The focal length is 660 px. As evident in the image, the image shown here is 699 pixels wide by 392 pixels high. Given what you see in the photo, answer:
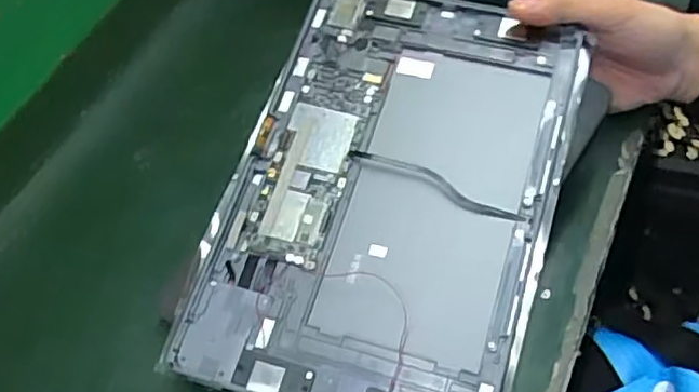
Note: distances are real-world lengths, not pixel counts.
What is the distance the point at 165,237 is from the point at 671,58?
0.333 metres

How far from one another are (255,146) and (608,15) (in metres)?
0.220

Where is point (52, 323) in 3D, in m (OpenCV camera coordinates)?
(-0.176, 0.076, 0.406)

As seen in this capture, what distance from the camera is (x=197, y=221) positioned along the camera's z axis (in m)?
0.427

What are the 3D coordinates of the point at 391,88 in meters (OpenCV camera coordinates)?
(0.026, -0.065, 0.397)

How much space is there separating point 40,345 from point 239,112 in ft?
0.658

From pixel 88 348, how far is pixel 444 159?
23.4 centimetres

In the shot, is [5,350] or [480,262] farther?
[5,350]

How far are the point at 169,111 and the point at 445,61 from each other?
19.8 centimetres

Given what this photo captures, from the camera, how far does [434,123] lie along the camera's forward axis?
0.382 meters

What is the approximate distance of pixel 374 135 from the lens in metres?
0.385

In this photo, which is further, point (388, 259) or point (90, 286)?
point (90, 286)

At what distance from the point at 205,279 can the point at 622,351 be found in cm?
31.8

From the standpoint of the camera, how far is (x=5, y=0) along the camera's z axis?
536 mm

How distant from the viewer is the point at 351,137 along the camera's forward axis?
389mm

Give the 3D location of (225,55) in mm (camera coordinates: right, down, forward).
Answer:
(-95, -108, 517)

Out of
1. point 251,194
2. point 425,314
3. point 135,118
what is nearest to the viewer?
point 425,314

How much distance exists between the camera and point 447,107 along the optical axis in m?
0.387

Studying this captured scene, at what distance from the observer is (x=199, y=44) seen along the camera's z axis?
0.518 meters

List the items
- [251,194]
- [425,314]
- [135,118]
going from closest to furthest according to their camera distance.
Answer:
[425,314] → [251,194] → [135,118]

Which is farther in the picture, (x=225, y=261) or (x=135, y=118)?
(x=135, y=118)

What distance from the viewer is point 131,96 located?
46.6cm

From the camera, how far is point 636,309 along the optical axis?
98.9 centimetres
